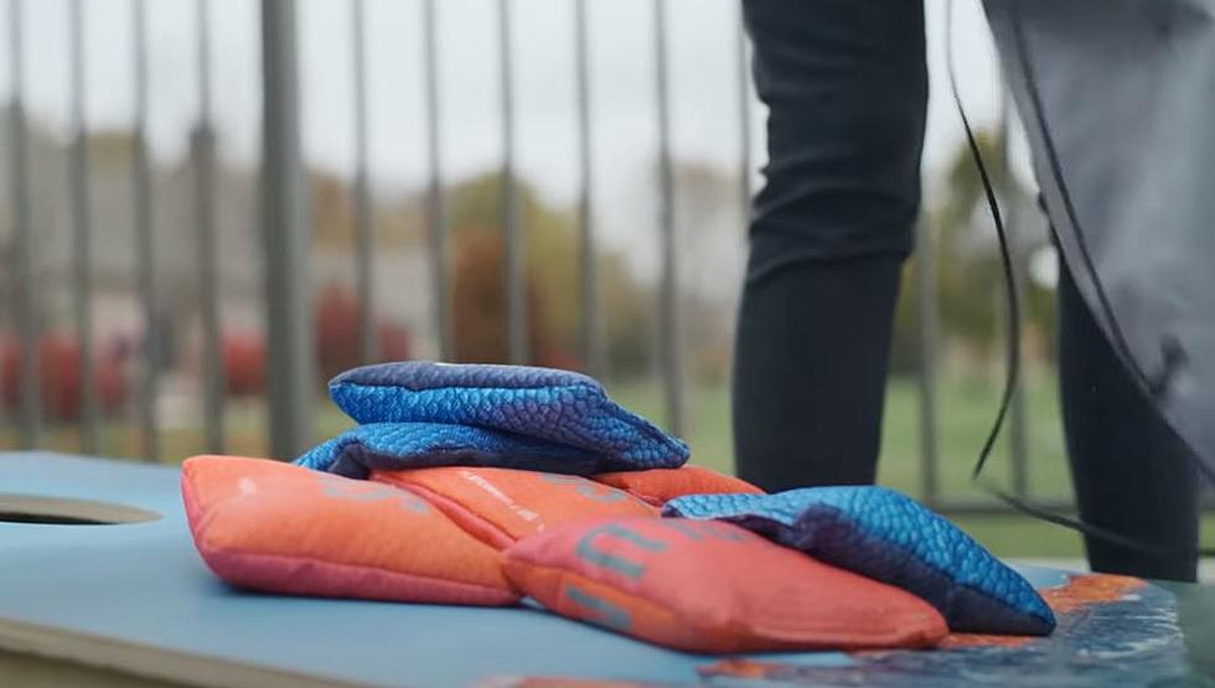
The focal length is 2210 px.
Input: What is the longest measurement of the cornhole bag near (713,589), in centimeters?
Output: Roughly 16 cm at its longest.
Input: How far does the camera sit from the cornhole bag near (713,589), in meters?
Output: The camera is 0.76 m from the cornhole bag near (713,589).
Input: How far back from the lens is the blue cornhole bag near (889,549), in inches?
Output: 32 in from the camera.
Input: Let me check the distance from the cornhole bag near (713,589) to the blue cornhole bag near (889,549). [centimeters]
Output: ~8 cm
